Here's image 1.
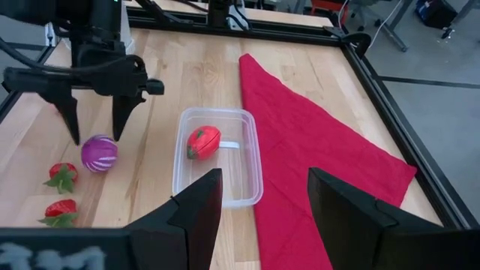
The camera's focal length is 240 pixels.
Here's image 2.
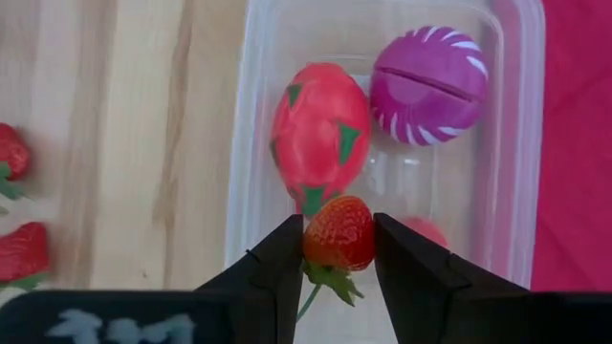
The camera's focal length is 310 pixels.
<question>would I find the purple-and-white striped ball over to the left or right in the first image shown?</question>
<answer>left</answer>
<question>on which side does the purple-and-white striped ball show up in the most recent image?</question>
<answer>right</answer>
